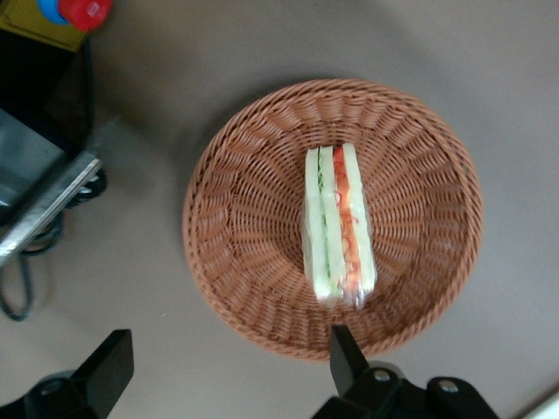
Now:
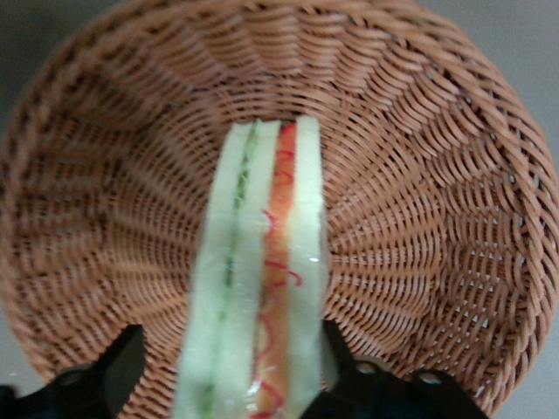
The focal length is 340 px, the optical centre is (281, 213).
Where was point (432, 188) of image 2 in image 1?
[415, 175]
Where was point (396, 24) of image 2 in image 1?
[391, 101]
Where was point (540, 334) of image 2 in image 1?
[476, 245]
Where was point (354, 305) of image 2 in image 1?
[377, 245]
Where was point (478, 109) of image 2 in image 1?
[432, 135]
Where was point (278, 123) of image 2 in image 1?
[331, 147]
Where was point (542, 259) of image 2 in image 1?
[472, 206]
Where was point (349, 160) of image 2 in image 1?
[369, 163]
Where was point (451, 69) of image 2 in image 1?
[417, 118]
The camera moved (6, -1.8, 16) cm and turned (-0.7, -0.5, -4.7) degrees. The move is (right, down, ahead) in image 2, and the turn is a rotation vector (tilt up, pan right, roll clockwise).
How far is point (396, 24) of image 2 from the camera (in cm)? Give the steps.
Same point in image 1: (391, 101)
Lens distortion: small
With the camera's turn undone = (391, 101) rotated by (0.7, 0.5, 4.7) degrees = (404, 106)
Shift in y = 106 − 24 = 82 px
Pixels from centre = 106 − 213 = -107 px
Depth = (focal length × move down − pixels from centre × move ahead) ÷ shift = (340 × (-1.8) − (-107) × 16) ÷ 82 = (-612 − (-1712)) ÷ 82 = 1100 ÷ 82 = 13.4 cm
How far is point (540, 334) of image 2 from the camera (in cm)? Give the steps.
Same point in image 1: (476, 245)
Lens distortion: small
With the camera's turn undone = (476, 245) rotated by (0.7, 0.5, 4.7) degrees = (477, 257)
Shift in y = 257 − 334 = -77 px
Pixels from centre = 257 − 213 = 44 px
Depth = (focal length × move down − pixels from centre × move ahead) ÷ shift = (340 × (-1.8) − 44 × 16) ÷ (-77) = (-612 − 704) ÷ (-77) = -1316 ÷ (-77) = 17.1 cm
